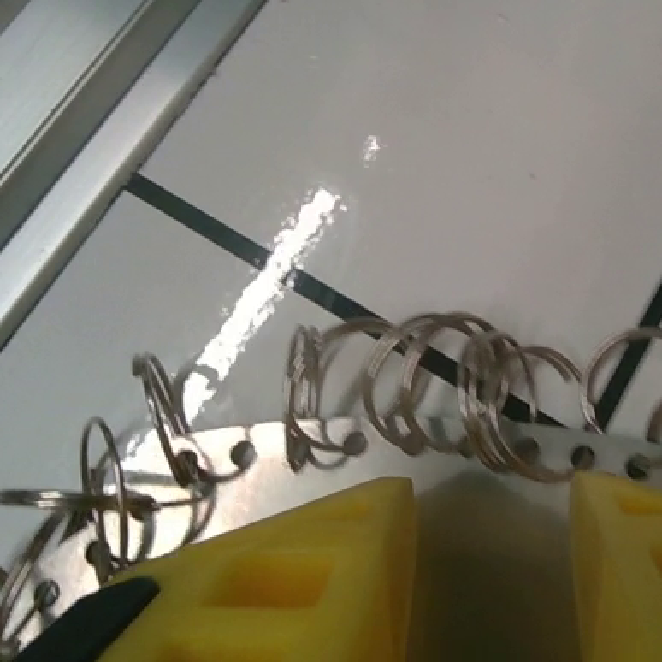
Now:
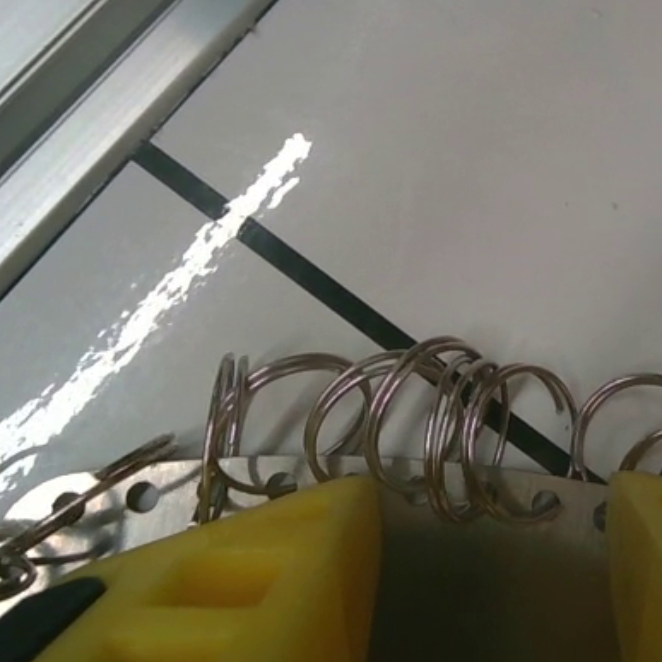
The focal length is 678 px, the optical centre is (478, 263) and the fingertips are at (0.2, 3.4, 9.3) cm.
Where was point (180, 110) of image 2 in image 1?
[162, 144]
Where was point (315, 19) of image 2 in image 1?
[265, 58]
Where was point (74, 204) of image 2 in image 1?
[83, 229]
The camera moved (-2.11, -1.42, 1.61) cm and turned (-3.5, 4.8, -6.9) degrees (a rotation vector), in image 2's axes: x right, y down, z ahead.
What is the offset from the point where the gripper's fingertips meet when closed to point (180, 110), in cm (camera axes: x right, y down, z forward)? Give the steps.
Same point in image 1: (162, 144)
Lens distortion: small
With the camera's turn undone = (162, 144) rotated by (3.5, -4.8, 6.9) degrees = (105, 52)
Shift in x = 105 - 180 = -75 px
Pixels from centre = 105 - 478 = -373 px
Depth = (focal length · move right - pixels from centre · move ahead) / shift = (678 · (-2.11) - (-373) · 1.61) / (-75) = (-1430.58 - (-600.53)) / (-75) = -830.05 / (-75) = 11.1 cm
Right of the camera = (x - centre x) · depth / focal length = (180 - 478) · 11.1 / 678 = -4.9 cm
Down from the camera = (y - centre y) · depth / focal length = (110 - 263) · 11.1 / 678 = -2.5 cm
From the fingertips = (right, down, depth) - fingertips = (-4.9, -2.5, 11.1) - (0.2, 3.4, 9.3) = (-5.1, -5.9, 1.8) cm
Between the fingers? no
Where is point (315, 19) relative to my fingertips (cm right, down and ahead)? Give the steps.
Same point in image 1: (265, 58)
Lens distortion: small
With the camera's turn undone = (265, 58) rotated by (3.5, -4.8, 6.9) degrees = (226, -24)
Shift in x = 226 - 315 = -89 px
Pixels from centre = 226 - 478 = -252 px
Depth = (focal length · move right - pixels from centre · move ahead) / shift = (678 · (-2.11) - (-252) · 1.61) / (-89) = (-1430.58 - (-405.72)) / (-89) = -1024.86 / (-89) = 11.5 cm
Right of the camera = (x - centre x) · depth / focal length = (315 - 478) · 11.5 / 678 = -2.8 cm
Down from the camera = (y - centre y) · depth / focal length = (19 - 263) · 11.5 / 678 = -4.1 cm
From the fingertips = (right, down, depth) - fingertips = (-2.8, -4.1, 11.5) - (0.2, 3.4, 9.3) = (-3.0, -7.5, 2.2) cm
Between the fingers? no
